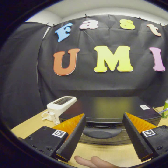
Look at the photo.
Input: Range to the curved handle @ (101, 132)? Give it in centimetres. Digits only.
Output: 13.3
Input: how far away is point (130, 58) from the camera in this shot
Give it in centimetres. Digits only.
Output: 54.0
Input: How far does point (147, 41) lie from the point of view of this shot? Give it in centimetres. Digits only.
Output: 44.5
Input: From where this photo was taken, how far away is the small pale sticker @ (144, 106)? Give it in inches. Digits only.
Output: 7.7
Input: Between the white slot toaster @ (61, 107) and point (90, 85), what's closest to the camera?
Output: white slot toaster @ (61, 107)
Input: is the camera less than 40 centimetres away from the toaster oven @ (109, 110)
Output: yes
